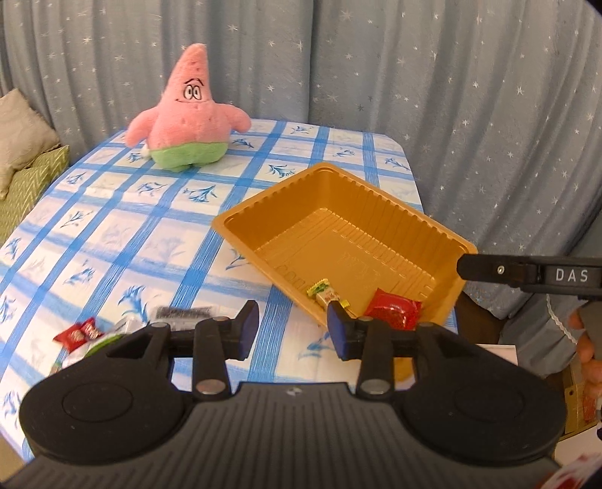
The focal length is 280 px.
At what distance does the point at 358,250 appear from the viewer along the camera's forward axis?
385 mm

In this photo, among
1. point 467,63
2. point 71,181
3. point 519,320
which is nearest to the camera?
point 71,181

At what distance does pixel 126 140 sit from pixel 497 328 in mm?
1592

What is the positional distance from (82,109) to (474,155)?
1.47 metres

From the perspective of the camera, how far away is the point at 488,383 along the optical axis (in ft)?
0.17

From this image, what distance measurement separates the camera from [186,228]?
405 mm

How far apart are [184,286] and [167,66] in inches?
28.27

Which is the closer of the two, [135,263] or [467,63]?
[135,263]

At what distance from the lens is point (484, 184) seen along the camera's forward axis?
2.554 ft

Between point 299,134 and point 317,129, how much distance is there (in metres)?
0.06

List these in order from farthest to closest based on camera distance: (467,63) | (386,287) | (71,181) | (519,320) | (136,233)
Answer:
1. (519,320)
2. (467,63)
3. (71,181)
4. (136,233)
5. (386,287)

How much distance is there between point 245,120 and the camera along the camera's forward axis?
0.54 meters

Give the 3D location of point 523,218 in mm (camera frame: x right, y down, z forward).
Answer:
(914, -79, 845)

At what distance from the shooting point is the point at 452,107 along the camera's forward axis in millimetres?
673

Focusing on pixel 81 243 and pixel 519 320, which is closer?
pixel 81 243

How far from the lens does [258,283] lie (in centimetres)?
34.3

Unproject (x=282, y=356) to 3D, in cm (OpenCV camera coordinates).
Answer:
(-1.2, 12.3, 27.6)

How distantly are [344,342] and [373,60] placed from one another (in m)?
0.77

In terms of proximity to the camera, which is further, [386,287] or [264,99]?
[264,99]

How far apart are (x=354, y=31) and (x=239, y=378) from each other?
791 mm

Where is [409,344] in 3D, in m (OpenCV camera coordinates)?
(0.040, 0.037, 0.086)

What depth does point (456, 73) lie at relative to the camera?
60.1 cm

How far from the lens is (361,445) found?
0.138 ft
